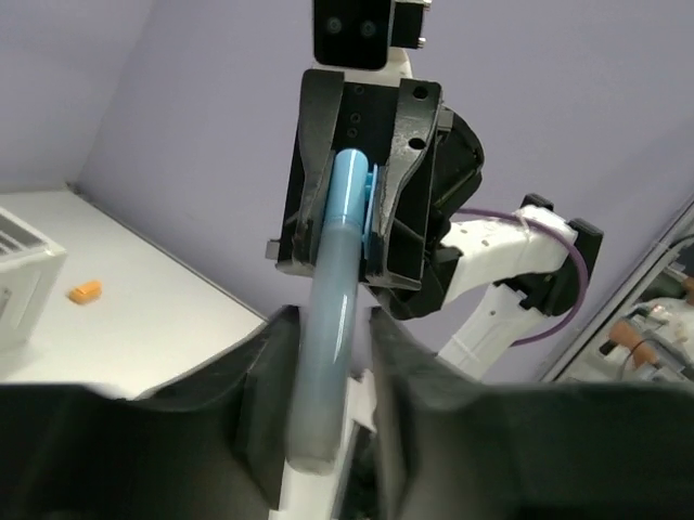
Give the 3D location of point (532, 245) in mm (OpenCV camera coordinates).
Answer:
(183, -21, 424)

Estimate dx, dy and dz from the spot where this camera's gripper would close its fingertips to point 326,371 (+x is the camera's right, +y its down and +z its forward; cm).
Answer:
(-0.1, 1.2, -3.4)

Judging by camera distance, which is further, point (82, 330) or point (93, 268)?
point (93, 268)

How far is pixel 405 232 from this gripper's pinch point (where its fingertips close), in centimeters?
6.3

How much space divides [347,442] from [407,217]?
529 millimetres

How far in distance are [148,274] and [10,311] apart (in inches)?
12.46

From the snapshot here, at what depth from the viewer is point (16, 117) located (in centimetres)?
67.8

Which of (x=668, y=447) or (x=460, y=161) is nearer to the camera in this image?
(x=668, y=447)

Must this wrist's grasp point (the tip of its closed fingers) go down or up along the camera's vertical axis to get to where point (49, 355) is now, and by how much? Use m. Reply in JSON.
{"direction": "down", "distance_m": 0.085}

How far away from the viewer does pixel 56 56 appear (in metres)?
0.68

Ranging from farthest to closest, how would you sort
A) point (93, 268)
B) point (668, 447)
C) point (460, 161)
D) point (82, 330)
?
1. point (93, 268)
2. point (82, 330)
3. point (460, 161)
4. point (668, 447)

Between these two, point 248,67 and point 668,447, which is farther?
point 248,67

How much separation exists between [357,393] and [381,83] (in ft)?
2.13

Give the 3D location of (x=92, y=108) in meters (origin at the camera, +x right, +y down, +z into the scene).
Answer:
(-0.492, -0.300, 0.802)

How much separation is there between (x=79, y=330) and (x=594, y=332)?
0.82 m

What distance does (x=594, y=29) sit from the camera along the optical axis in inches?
26.38

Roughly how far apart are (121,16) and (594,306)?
99.2cm

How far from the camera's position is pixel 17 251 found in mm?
393

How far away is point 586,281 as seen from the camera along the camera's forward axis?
0.46m

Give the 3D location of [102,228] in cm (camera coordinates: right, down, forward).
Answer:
(-45.3, -6.9, 77.0)

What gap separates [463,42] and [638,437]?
0.80 meters

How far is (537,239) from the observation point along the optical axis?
42.3 centimetres

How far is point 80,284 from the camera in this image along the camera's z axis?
60.5 cm

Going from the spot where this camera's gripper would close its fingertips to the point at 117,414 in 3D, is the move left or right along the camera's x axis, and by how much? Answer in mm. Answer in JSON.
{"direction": "left", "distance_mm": 16}

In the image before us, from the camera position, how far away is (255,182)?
2.700 feet

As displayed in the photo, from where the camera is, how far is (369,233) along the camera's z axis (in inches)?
5.87

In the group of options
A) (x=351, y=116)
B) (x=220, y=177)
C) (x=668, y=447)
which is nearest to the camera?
(x=668, y=447)
